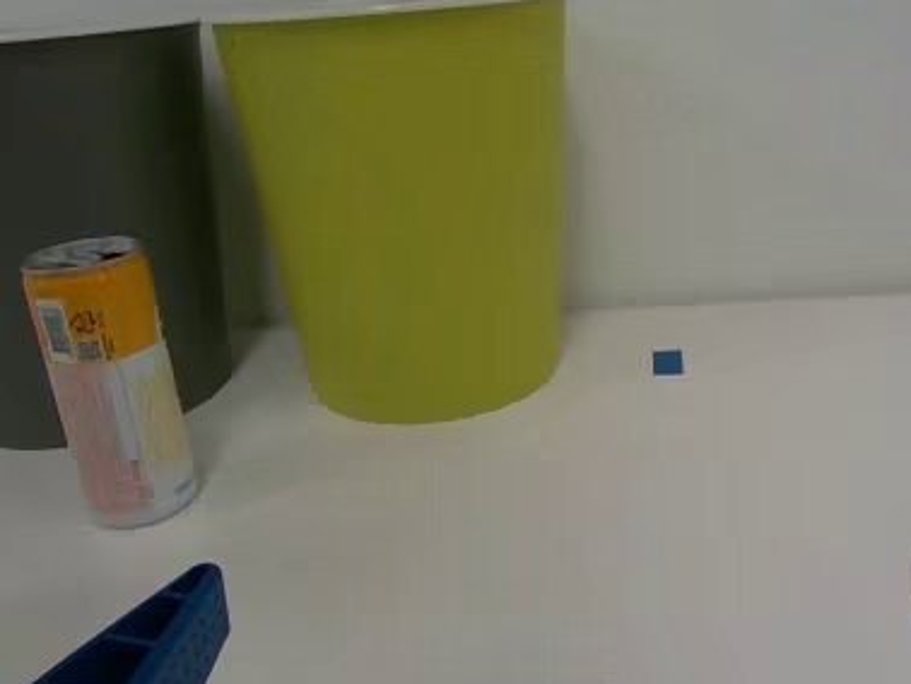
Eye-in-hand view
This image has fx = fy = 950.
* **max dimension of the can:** 6 in
